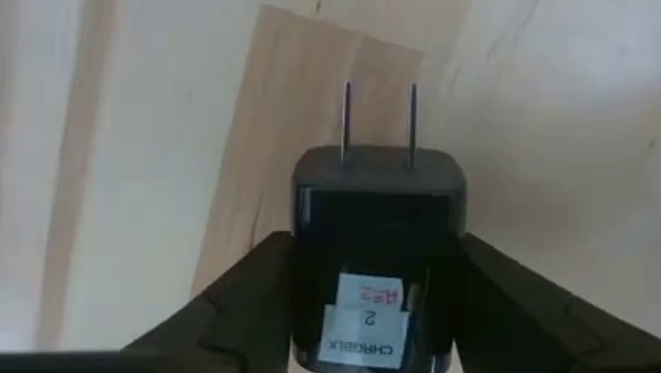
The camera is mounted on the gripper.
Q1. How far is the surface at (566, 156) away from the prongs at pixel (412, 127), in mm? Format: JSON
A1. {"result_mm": 34}

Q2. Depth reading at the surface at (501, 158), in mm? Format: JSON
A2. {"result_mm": 112}

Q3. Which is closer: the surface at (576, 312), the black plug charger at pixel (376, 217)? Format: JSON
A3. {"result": "surface at (576, 312)"}

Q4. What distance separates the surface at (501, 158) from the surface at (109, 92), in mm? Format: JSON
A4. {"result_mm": 96}

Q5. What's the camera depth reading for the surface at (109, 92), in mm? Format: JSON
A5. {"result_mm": 124}

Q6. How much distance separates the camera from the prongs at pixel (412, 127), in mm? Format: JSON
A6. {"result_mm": 113}

